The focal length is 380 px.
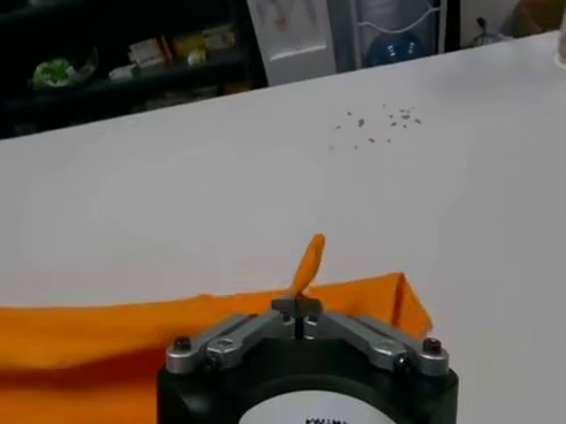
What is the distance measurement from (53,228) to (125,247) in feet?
0.444

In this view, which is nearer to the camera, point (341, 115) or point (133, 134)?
point (341, 115)

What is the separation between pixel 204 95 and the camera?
1.927 metres

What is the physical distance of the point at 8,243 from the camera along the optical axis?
49.2 cm

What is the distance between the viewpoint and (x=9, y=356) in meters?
0.313

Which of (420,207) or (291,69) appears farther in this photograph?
(291,69)

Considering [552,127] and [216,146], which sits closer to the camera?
[552,127]

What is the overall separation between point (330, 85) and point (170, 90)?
54.46 inches

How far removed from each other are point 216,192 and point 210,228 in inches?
2.37

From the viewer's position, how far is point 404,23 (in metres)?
1.750

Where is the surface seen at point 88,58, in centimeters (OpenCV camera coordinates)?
(-98.5, -77.6, 190.5)

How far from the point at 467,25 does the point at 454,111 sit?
148.4 cm

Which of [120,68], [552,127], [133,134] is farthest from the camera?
[120,68]

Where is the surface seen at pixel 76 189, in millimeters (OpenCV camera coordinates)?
(-299, -32, 546)

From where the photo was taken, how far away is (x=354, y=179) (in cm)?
42.4

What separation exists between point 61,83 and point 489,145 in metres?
1.942

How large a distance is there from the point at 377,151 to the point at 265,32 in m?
1.241

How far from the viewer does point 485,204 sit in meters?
0.356

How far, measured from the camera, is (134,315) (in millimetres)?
335

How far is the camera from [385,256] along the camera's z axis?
34.1cm

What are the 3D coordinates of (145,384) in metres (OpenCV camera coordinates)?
(-0.106, 0.133, 0.290)

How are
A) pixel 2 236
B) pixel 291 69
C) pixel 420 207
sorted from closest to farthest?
1. pixel 420 207
2. pixel 2 236
3. pixel 291 69

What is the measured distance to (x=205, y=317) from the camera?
317mm
